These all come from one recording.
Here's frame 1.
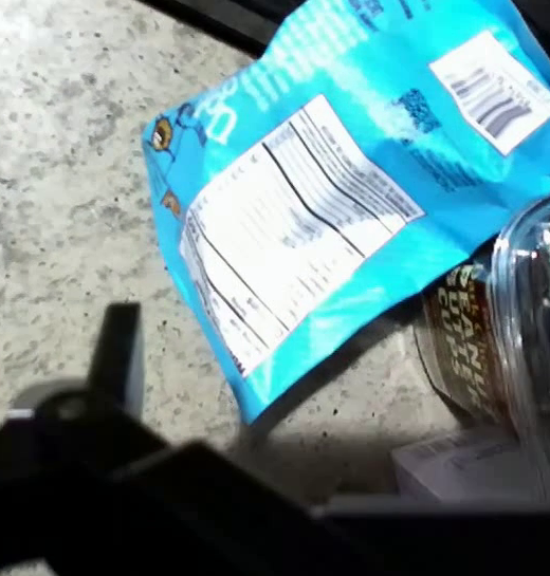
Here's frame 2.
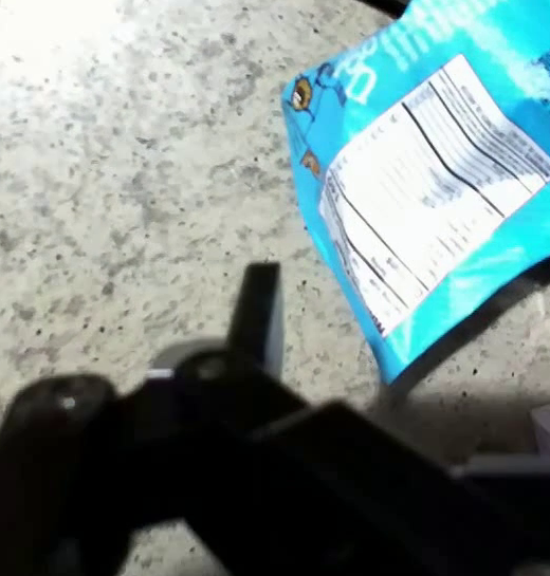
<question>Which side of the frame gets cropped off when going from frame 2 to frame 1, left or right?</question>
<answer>left</answer>
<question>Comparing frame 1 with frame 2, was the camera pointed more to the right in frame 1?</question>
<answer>yes</answer>
